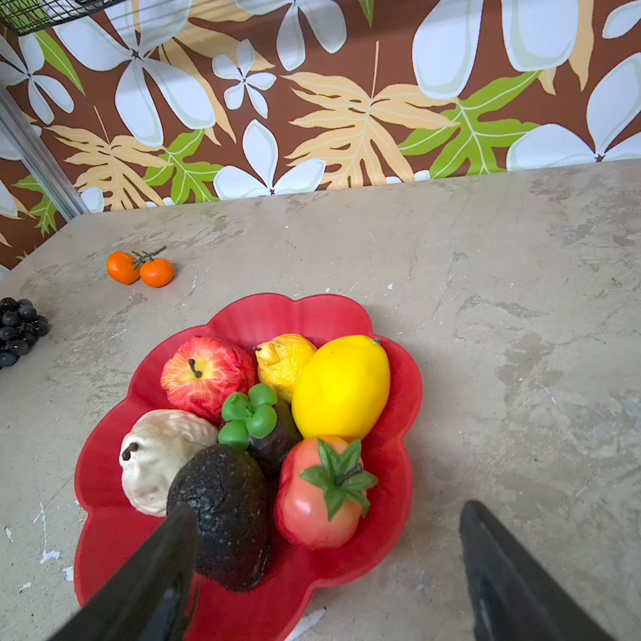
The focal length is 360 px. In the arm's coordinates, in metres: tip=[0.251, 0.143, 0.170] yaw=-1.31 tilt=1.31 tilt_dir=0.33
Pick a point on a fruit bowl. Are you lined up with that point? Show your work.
Fruit bowl: at (257, 317)
Going straight down, the gripper lands at: (390, 637)
Error right in the image ≈ -0.092 m
Error up in the image ≈ 0.225 m
Image right, in the arm's axes = (cos(yaw), sin(yaw)) = (cos(-1.31), sin(-1.31)) = (0.258, -0.966)
Image up, in the arm's axes = (-sin(yaw), cos(yaw)) = (0.966, 0.258)
Move = error right × image right + error up × image up = -0.092 × (0.258, -0.966) + 0.225 × (0.966, 0.258) = (0.194, 0.147) m
Target = tip + move = (0.251, 0.143) + (0.194, 0.147) = (0.445, 0.290) m
Length of the move = √(0.194² + 0.147²) = 0.243 m
Lined up (within 0.02 m)? 0.243 ≥ 0.02, so no
